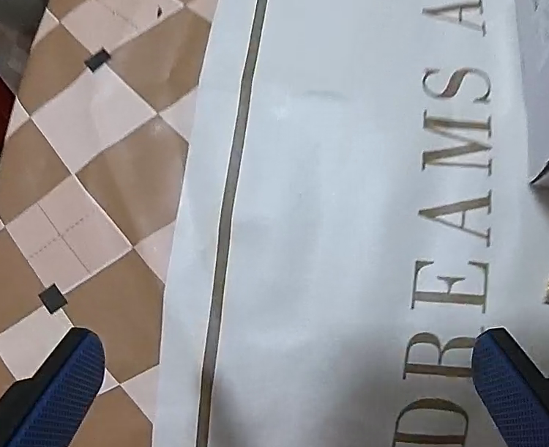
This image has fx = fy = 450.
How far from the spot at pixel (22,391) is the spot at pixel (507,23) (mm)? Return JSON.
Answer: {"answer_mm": 215}
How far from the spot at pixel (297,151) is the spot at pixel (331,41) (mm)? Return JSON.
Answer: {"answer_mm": 52}
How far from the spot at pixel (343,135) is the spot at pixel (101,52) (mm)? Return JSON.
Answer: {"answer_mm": 134}
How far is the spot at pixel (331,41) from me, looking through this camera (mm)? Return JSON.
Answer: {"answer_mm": 181}
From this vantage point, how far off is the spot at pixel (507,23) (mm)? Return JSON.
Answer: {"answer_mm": 164}
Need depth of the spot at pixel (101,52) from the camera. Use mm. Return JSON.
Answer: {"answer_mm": 208}
